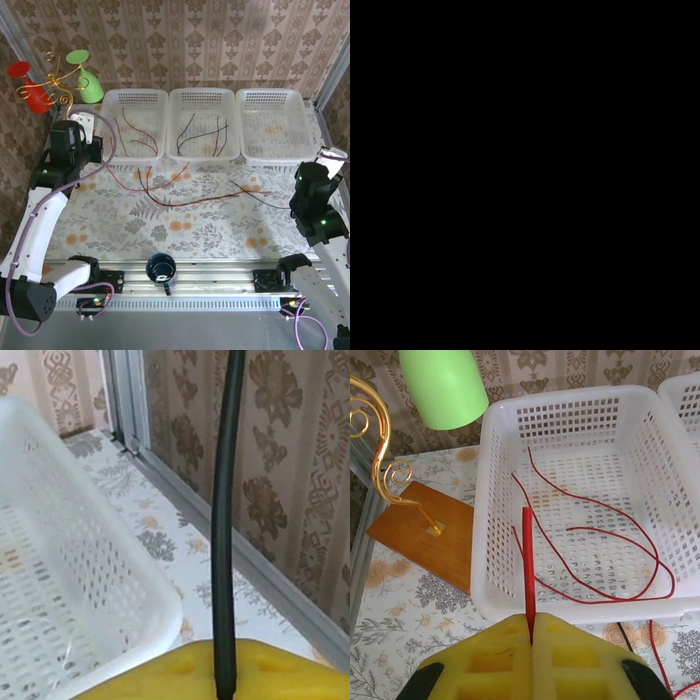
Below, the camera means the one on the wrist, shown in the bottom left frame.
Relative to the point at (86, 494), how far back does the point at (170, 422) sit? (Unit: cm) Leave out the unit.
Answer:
21.6
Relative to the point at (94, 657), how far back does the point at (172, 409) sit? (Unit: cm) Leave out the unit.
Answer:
18.4
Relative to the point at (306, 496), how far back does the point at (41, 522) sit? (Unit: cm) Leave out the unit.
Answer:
7.2
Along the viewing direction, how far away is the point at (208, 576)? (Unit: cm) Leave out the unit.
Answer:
48.7
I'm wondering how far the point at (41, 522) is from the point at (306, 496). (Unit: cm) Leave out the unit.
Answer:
25.6
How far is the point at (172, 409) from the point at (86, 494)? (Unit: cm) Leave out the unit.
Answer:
23.5
